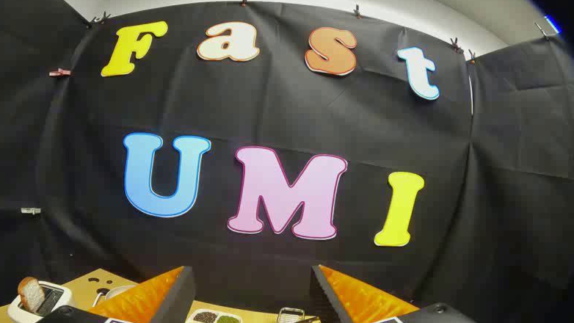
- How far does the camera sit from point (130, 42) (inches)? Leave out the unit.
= 31.7
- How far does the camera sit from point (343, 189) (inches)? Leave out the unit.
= 29.4
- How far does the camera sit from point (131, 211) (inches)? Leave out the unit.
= 28.1
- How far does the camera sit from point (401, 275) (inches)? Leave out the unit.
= 28.6
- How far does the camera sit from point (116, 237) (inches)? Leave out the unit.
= 27.6
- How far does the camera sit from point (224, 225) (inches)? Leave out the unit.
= 28.2
